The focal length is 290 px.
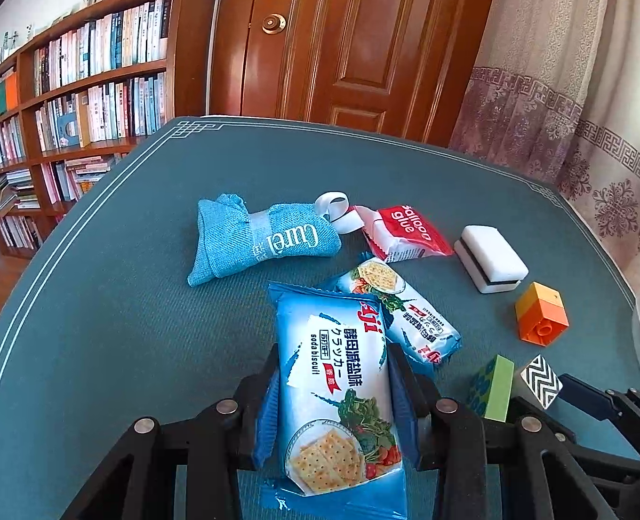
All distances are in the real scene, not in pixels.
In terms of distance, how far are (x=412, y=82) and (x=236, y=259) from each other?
2.985 feet

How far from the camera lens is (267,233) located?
0.178m

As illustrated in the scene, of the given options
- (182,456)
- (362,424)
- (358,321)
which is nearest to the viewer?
(182,456)

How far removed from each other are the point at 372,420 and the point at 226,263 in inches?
4.96

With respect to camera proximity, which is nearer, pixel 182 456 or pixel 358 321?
pixel 182 456

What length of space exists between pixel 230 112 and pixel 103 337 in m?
0.935

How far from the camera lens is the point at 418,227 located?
222mm

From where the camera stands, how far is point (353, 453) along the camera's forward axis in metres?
0.083

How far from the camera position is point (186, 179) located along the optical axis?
0.932 ft

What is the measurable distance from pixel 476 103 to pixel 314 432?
0.847 m

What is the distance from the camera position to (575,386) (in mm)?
128

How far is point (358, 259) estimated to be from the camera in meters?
0.225

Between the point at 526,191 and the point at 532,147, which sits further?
the point at 532,147

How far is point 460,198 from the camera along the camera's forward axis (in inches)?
13.11

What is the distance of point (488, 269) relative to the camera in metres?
0.203

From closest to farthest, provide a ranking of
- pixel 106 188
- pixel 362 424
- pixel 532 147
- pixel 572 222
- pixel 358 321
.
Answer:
pixel 362 424
pixel 358 321
pixel 106 188
pixel 572 222
pixel 532 147

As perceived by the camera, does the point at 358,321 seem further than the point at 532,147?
No

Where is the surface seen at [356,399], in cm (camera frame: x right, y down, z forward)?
(1.3, 5.0, 9.5)

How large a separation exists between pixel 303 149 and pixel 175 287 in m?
0.255

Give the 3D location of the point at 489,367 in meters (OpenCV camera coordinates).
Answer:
(0.099, 0.063, 0.142)

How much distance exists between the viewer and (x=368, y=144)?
0.407 m

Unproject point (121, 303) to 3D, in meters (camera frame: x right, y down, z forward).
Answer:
(-0.139, 0.028, 0.166)

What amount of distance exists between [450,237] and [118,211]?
332 millimetres
